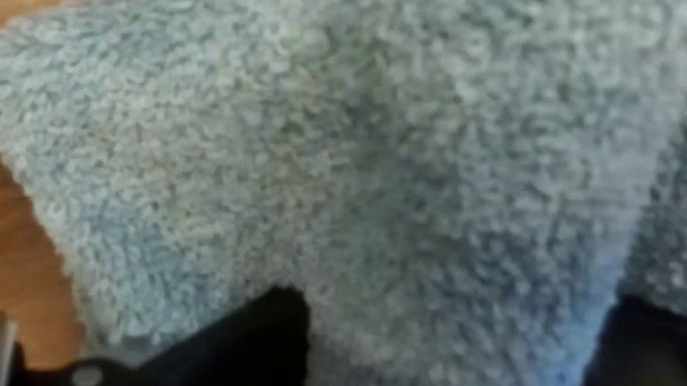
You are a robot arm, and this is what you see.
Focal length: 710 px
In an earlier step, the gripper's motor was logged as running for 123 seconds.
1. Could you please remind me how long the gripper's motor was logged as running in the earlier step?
The gripper's motor was logged as running for 123 seconds.
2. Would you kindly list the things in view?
In view are a grey, looped-texture towel, a brown wood-like surface, and dark gripper parts along the bottom edge.
3. What depth would a depth sensor at the camera report for the towel at [362, 128], in millimeters? Number only.
124
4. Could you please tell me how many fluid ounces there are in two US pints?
There are 32 US fluid ounces in two US pints.
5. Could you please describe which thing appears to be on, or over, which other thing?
The fuzzy grey cloth appears to be over a brown, wood-like surface.
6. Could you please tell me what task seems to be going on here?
The gripper seems to be handling a towel, perhaps to pick it up or fold it.
